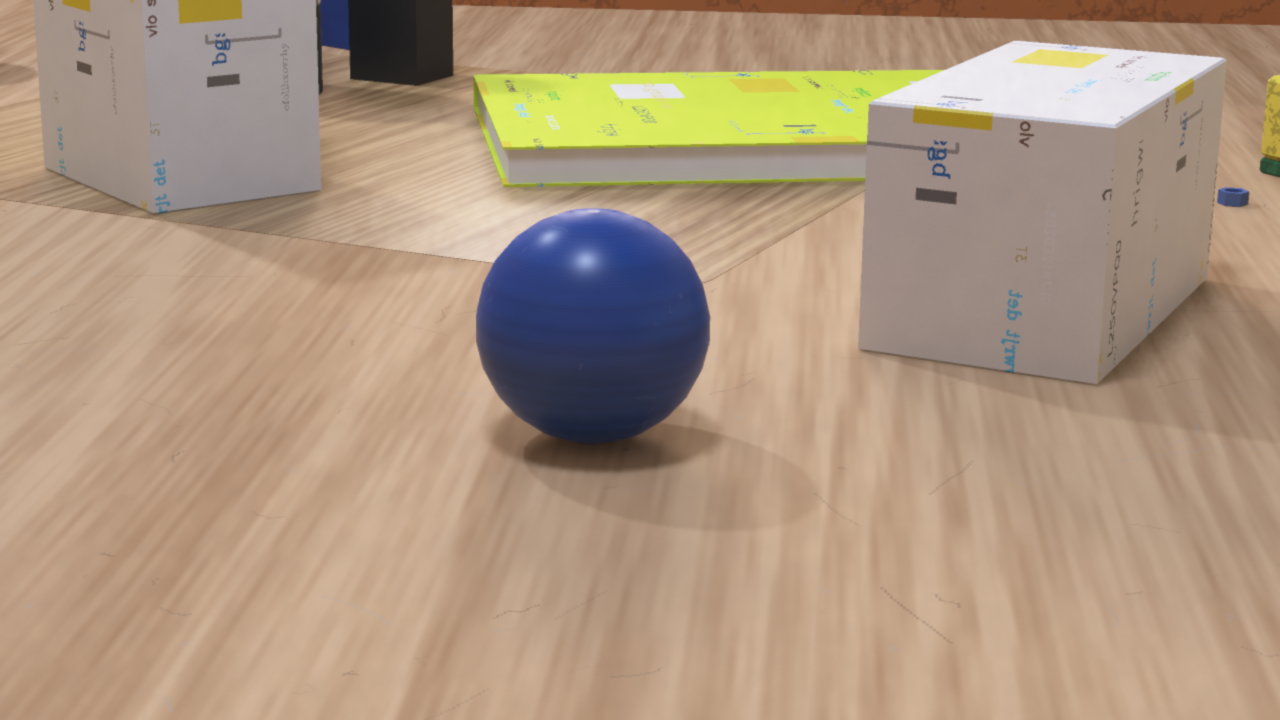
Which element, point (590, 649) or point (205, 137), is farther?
point (205, 137)

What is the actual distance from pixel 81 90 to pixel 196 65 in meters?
0.059

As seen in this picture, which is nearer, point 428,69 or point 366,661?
point 366,661

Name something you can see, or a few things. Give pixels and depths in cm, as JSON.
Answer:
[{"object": "ball", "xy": [592, 325], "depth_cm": 50.4}, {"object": "book", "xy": [681, 126], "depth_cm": 85.0}]

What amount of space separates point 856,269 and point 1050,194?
0.131m

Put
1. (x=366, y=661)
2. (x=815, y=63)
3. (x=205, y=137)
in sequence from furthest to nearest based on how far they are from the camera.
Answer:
(x=815, y=63) → (x=205, y=137) → (x=366, y=661)

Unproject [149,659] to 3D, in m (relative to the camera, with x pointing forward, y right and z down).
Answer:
(0.414, -0.092, 0.056)

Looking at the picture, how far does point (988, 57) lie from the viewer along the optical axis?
0.669 meters

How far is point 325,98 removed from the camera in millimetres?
983

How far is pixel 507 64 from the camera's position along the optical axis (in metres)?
1.080

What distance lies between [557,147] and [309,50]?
0.317 feet

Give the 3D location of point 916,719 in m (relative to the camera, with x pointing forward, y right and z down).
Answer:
(0.393, 0.049, 0.064)

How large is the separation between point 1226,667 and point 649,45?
76.9 cm

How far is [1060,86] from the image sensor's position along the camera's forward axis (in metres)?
0.620

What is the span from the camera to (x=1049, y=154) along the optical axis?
1.886 feet

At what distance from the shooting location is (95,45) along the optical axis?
0.775 metres

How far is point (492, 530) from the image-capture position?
0.479m

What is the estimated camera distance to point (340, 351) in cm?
60.8
